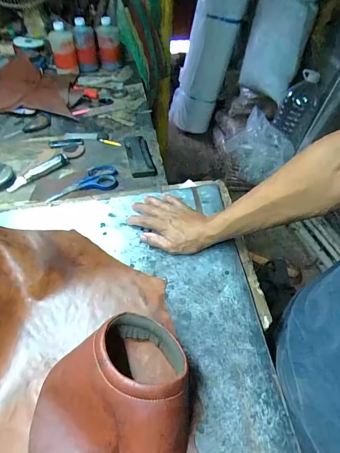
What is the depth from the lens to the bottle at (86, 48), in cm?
104.9
